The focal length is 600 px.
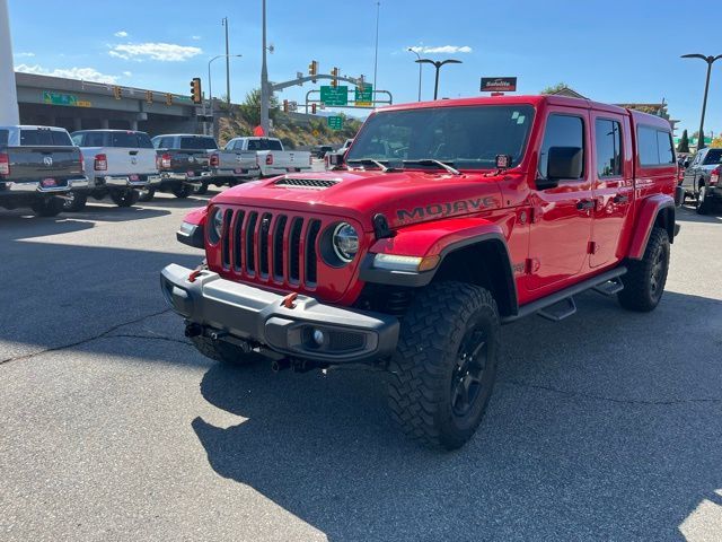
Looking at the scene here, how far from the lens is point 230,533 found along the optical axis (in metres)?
2.56

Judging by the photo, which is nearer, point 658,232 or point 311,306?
point 311,306

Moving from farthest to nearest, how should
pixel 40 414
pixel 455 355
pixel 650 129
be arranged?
pixel 650 129, pixel 40 414, pixel 455 355

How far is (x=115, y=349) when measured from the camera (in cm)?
473

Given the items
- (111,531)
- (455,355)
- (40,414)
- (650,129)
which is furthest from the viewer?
(650,129)

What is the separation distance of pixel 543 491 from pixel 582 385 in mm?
1490

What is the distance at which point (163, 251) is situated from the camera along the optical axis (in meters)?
8.90

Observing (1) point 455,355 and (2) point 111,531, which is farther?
(1) point 455,355

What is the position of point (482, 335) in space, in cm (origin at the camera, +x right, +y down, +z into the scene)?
(68, 37, 338)

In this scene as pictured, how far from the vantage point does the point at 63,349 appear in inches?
186

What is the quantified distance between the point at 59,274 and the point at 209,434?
483 cm

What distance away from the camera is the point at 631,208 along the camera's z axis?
5453 mm

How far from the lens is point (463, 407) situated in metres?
3.34

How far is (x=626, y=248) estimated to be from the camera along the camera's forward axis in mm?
5574

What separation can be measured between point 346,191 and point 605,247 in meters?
2.80

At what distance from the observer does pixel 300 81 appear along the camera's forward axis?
3488 centimetres

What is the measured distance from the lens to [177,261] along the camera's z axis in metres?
8.13

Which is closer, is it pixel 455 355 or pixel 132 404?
pixel 455 355

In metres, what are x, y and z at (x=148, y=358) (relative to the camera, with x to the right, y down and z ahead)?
(-1.61, 0.66, 4.53)

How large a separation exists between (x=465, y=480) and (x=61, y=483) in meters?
1.97

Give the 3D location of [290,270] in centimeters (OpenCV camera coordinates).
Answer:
(-38, 0, 322)

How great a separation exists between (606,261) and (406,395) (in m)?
2.97

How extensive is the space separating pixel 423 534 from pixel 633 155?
4.24 m
